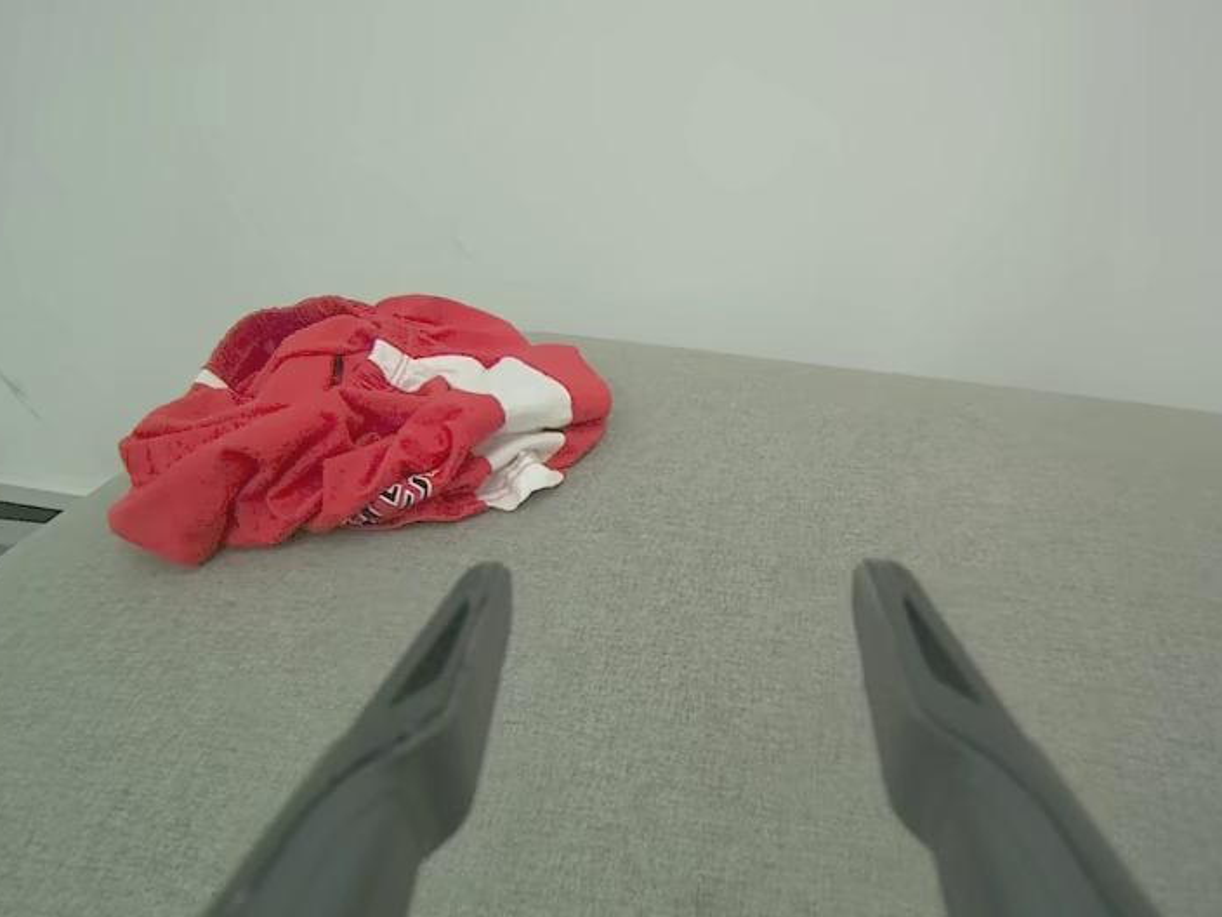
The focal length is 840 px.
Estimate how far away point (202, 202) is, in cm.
68.4
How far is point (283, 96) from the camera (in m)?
0.636
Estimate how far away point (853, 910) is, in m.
0.211
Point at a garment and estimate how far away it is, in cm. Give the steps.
Location: (372, 417)
Edges: (121, 453), (593, 373)
Span in pixels = √((593 − 121)² + (453 − 373)²) = 479 px
Physical span ≈ 19.8 cm
Distance from the camera = focal length × physical span / span in pixels = 840 × 19.8 / 479 = 34.7 cm
